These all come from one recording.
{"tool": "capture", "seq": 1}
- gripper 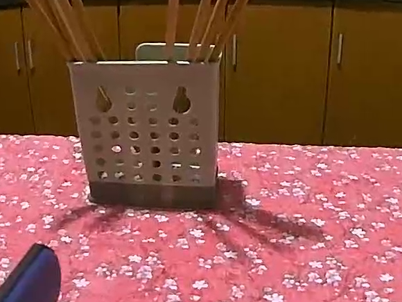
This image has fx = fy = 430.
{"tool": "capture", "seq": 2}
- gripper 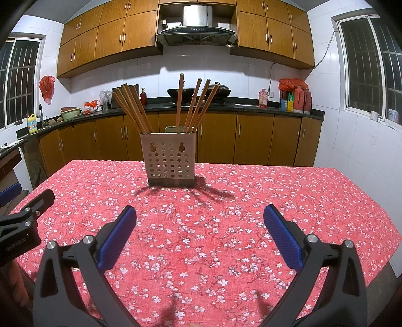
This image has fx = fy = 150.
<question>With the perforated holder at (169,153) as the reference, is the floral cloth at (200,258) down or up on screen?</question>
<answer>Down</answer>
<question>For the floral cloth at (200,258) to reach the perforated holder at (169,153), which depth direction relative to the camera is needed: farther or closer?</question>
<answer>Farther</answer>
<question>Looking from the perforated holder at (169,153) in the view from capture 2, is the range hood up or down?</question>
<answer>Up</answer>
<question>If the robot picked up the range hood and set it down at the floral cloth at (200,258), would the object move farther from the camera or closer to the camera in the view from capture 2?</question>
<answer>Closer</answer>
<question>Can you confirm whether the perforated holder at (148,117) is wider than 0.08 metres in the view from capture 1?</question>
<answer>Yep</answer>
